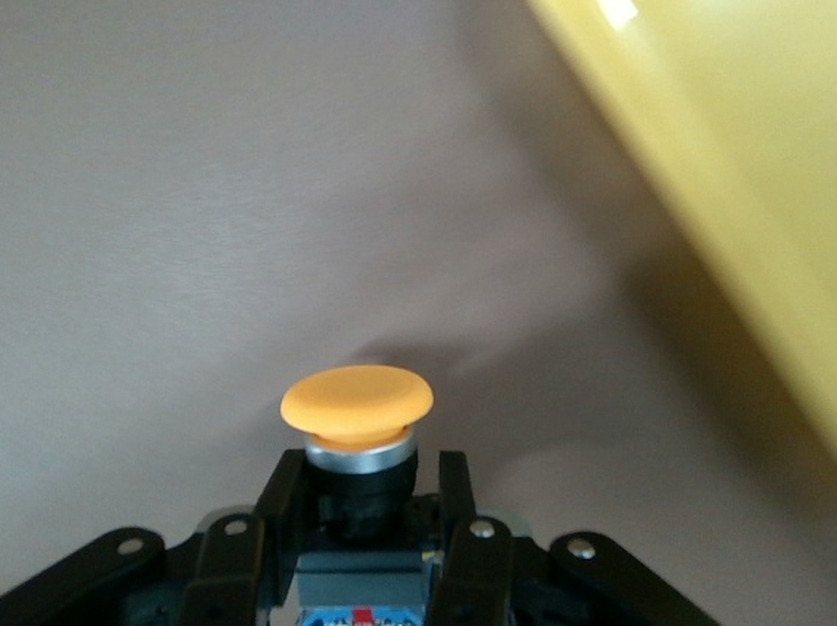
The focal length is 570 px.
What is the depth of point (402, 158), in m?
0.180
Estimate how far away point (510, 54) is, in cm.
17.3
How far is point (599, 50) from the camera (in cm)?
17.0
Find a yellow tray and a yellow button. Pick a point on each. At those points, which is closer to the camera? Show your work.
Yellow tray: at (720, 41), depth ≈ 16.9 cm
Yellow button: at (357, 407), depth ≈ 13.7 cm
Depths: 13.7 < 16.9
Answer: yellow button
